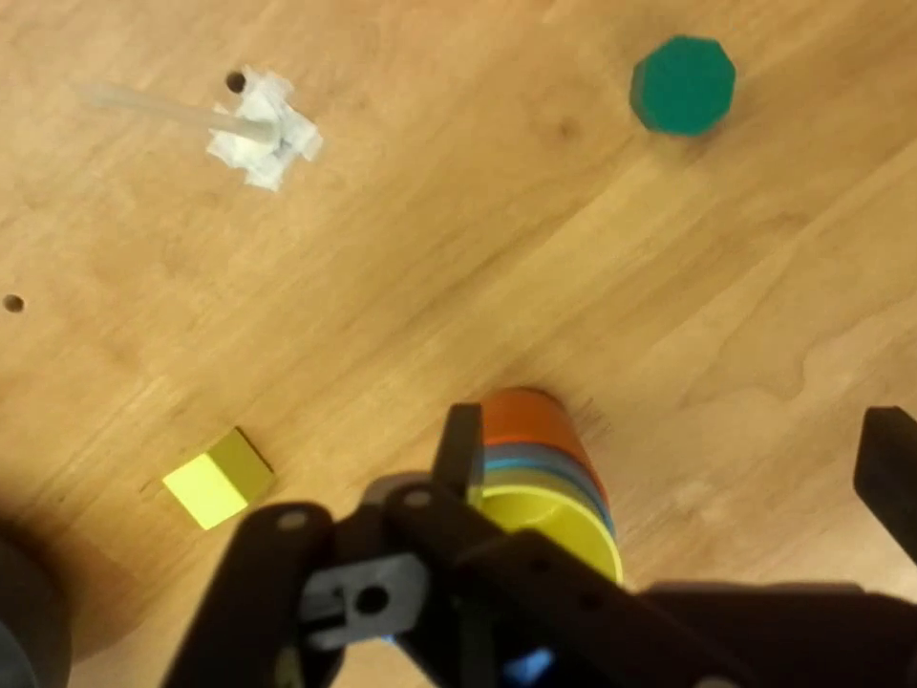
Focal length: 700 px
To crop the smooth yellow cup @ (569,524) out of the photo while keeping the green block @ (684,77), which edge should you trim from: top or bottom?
bottom
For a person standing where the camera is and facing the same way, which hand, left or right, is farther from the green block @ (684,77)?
left
